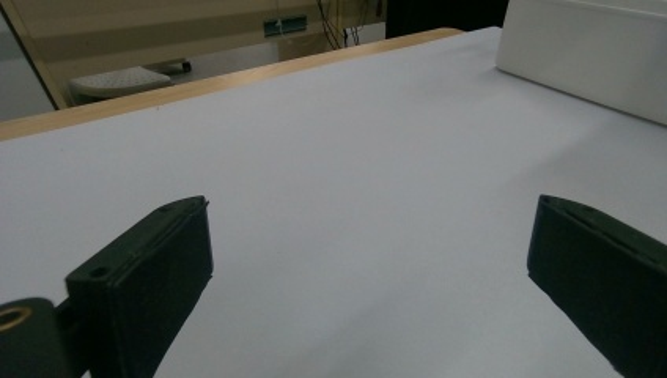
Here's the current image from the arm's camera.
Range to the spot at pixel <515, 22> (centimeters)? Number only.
40.8

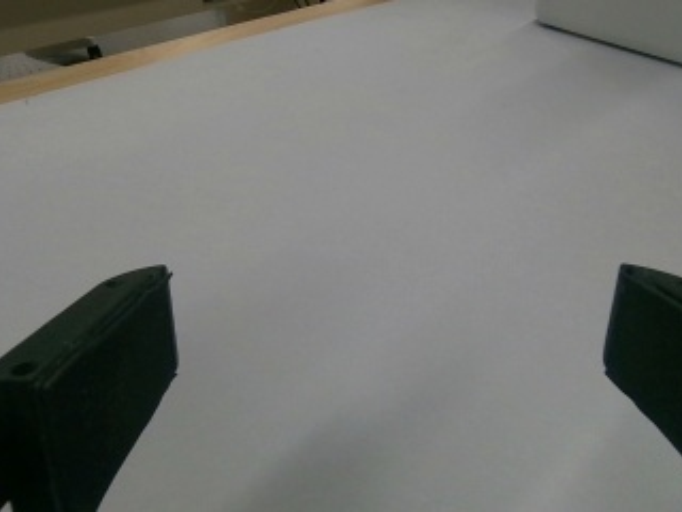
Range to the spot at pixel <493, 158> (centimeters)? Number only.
25.7

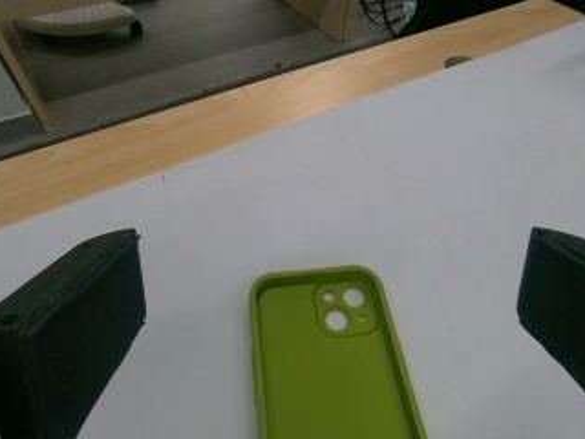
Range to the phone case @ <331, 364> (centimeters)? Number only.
20.6

